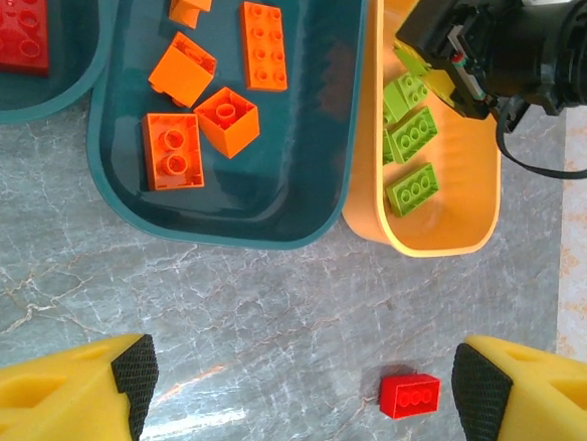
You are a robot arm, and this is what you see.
The left-right offset of the red lego located at column 410, row 395 with respect to the end effector is 10.2 centimetres right.
Relative to where the jaws point in the wrist view, the red lego located at column 410, row 395 is 25.4 centimetres down.
